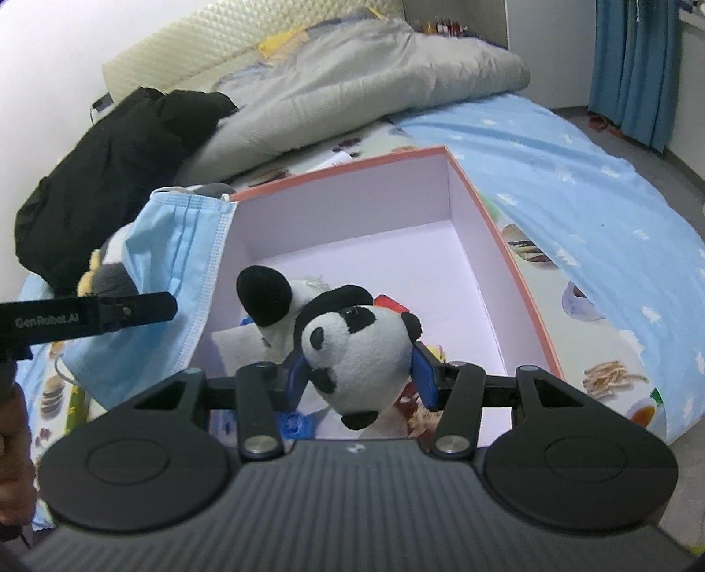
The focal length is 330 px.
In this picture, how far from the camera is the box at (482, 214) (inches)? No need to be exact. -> That's 11 inches.
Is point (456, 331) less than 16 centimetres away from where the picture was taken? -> no
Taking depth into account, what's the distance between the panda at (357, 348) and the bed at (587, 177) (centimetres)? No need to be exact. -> Roughly 55 centimetres in a straight line.
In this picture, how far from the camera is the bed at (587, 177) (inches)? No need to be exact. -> 18 inches or so.
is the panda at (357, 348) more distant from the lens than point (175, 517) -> yes
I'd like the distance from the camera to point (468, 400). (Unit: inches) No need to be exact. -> It's about 3 inches away.
